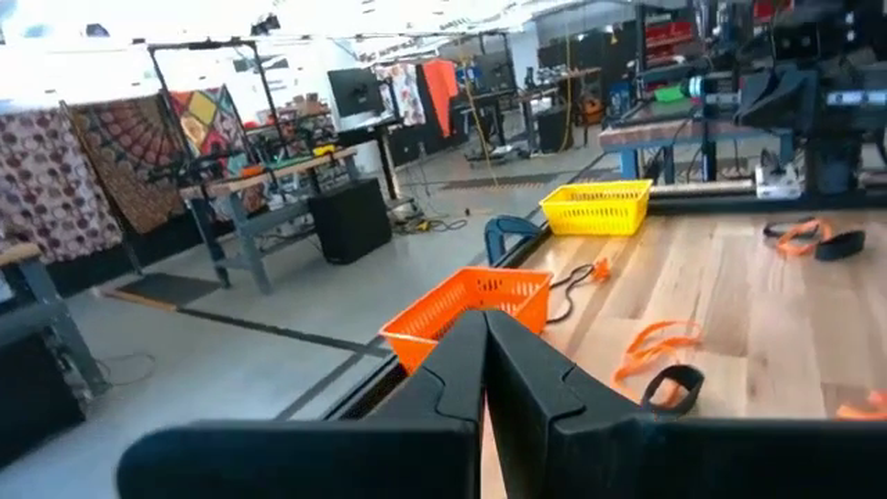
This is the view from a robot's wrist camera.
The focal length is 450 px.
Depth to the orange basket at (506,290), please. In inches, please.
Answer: 19.1 inches
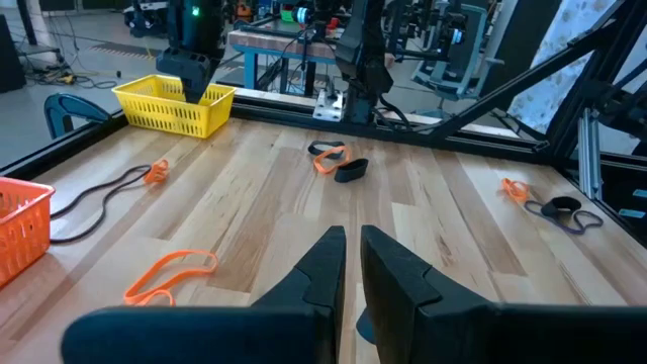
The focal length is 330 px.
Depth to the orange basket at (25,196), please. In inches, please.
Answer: 10.2 inches
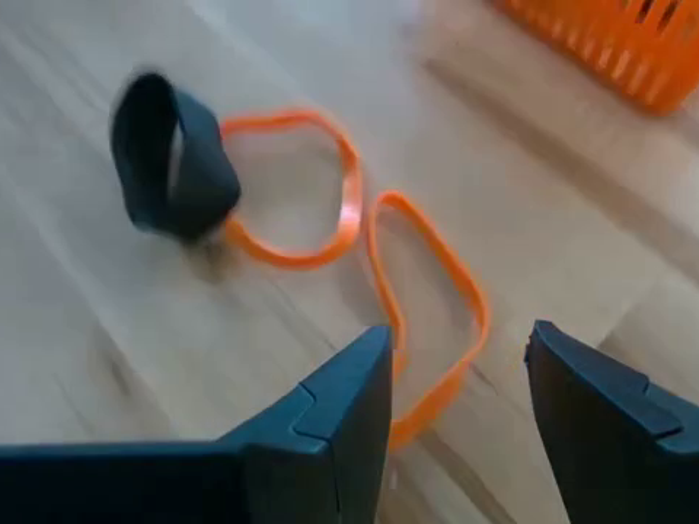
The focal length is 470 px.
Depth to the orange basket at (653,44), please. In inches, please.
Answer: 5.7 inches
